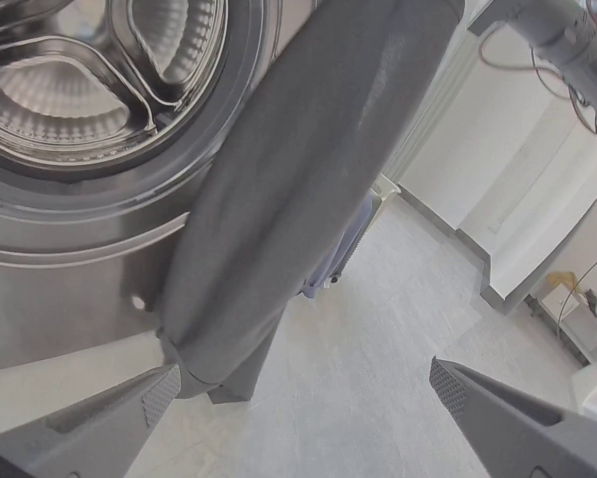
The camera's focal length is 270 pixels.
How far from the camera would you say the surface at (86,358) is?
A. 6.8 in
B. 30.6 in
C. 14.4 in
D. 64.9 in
C
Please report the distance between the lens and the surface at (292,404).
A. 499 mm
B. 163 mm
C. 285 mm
A
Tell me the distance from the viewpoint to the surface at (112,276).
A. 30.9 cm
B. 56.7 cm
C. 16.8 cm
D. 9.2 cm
A
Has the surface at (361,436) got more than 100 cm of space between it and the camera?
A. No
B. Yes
A
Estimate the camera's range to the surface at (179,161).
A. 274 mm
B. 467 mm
A
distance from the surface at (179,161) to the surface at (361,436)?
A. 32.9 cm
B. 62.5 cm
B
